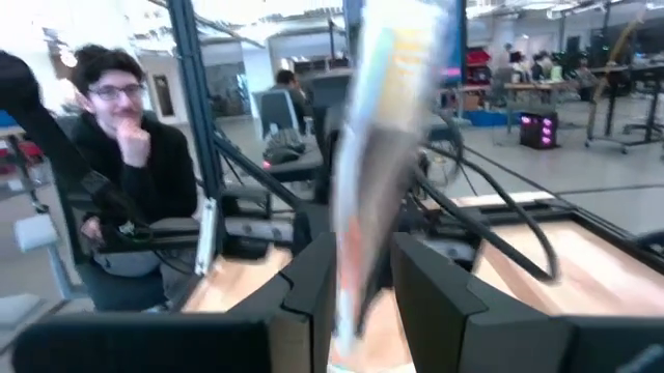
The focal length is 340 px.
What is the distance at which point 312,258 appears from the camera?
8.3 centimetres

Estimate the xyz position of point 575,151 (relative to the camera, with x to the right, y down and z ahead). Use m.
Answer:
(3.112, -0.459, 4.278)

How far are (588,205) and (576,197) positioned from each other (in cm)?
17.5

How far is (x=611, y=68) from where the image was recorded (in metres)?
4.252

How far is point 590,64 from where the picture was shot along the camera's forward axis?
4.476 m

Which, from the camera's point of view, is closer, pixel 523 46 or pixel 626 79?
pixel 626 79

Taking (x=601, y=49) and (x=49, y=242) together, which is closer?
(x=49, y=242)

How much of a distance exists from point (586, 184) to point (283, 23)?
4285 mm

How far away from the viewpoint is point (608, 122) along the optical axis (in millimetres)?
4469

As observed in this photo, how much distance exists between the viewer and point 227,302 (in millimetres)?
528

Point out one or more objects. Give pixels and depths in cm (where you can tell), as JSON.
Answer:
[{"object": "person", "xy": [131, 155]}, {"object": "wrapped brush", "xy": [379, 145], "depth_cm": 10.2}]

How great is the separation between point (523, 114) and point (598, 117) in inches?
37.91

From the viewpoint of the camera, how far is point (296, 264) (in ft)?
0.263

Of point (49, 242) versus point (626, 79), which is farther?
point (626, 79)

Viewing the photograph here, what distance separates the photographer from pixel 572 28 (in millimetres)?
4650

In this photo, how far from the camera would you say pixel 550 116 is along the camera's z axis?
4.488 m

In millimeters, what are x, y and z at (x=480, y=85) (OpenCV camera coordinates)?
(2393, -1645, 5397)

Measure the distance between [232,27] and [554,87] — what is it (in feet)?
15.628
